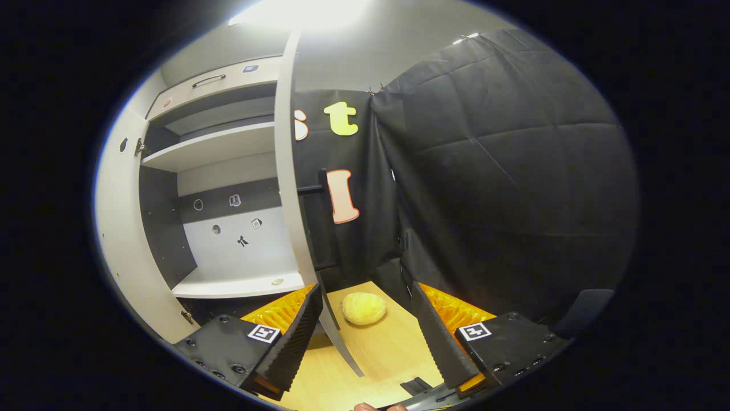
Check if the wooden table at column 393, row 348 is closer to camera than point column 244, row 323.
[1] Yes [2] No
[2] No
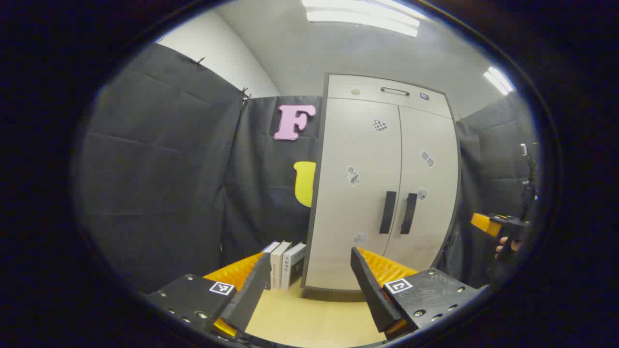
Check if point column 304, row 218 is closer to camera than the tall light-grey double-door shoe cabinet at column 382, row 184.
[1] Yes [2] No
[2] No
